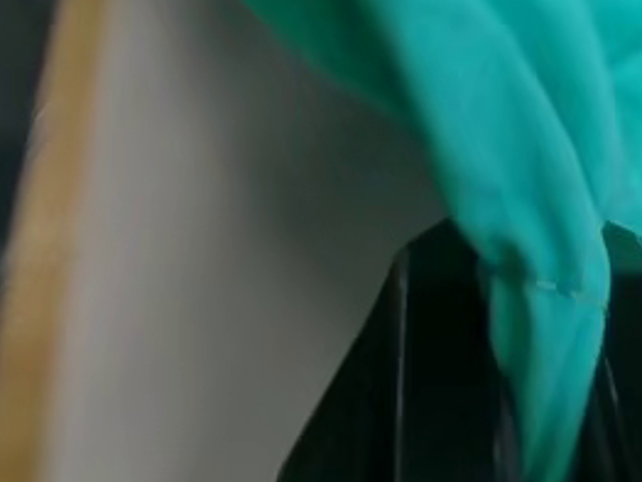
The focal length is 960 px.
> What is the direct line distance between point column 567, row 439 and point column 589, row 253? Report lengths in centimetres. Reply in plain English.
That's roughly 1.3 cm.
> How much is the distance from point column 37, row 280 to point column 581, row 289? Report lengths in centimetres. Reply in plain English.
Roughly 7.5 cm.
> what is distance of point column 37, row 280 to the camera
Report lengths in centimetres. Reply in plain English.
12.1 cm or so.
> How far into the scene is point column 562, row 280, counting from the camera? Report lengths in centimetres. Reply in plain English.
Somewhere near 6.6 cm.
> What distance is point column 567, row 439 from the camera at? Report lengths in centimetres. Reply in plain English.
Roughly 6.5 cm.
